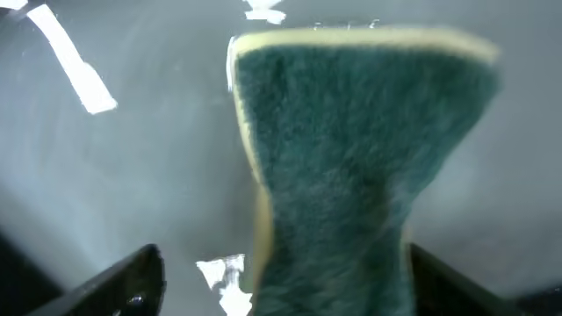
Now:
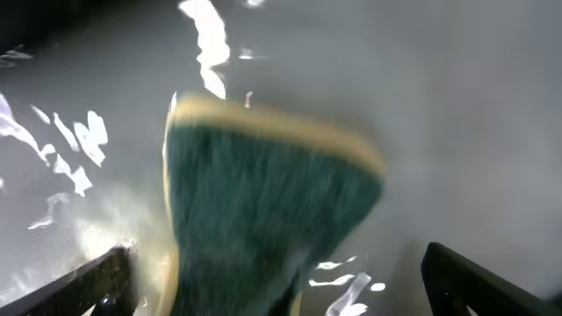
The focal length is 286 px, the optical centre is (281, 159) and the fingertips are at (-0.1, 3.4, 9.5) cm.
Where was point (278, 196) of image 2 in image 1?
[369, 113]
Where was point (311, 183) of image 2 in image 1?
[405, 92]
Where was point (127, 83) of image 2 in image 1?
out of view
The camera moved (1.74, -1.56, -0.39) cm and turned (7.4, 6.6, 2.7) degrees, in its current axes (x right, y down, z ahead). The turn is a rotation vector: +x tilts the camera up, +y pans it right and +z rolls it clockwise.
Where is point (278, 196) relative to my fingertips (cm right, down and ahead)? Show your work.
Match in image 1: (369, 113)
Lens distortion: small
With the camera's turn undone = (369, 113) rotated by (-7.4, -6.6, -2.7) degrees = (332, 148)
Shift in x = 332 − 278 = 54 px
Pixels from centre = 332 − 281 = 51 px
Depth = (focal length × move right − pixels from centre × move ahead) ÷ shift = (286 × 1.74 − 51 × (-0.39)) ÷ 54 = (497.64 − (-19.89)) ÷ 54 = 517.53 ÷ 54 = 9.6 cm
Right of the camera = (x − centre x) × depth ÷ focal length = (278 − 281) × 9.6 ÷ 286 = -0.1 cm
Down from the camera = (y − centre y) × depth ÷ focal length = (196 − 159) × 9.6 ÷ 286 = 1.2 cm
Offset = (right, down, depth) − fingertips = (-0.1, 1.2, 9.6) − (-0.1, 3.4, 9.5) = (0.0, -2.2, 0.1) cm
Between the fingers? no
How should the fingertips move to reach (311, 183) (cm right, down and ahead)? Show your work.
Match in image 1: (405, 92)
Lens distortion: small
With the camera's turn undone = (405, 92) rotated by (-7.4, -6.6, -2.7) degrees = (363, 127)
Shift in y = 127 − 183 = -56 px
Pixels from centre = 127 − 159 = -32 px
Depth = (focal length × move down − pixels from centre × move ahead) ÷ shift = (286 × (-1.56) − (-32) × (-0.39)) ÷ (-56) = (-446.16 − 12.48) ÷ (-56) = -458.64 ÷ (-56) = 8.2 cm
Right of the camera = (x − centre x) × depth ÷ focal length = (311 − 281) × 8.2 ÷ 286 = 0.9 cm
Down from the camera = (y − centre y) × depth ÷ focal length = (183 − 159) × 8.2 ÷ 286 = 0.7 cm
Offset = (right, down, depth) − fingertips = (0.9, 0.7, 8.2) − (-0.1, 3.4, 9.5) = (1.0, -2.7, -1.3) cm
Between the fingers? no
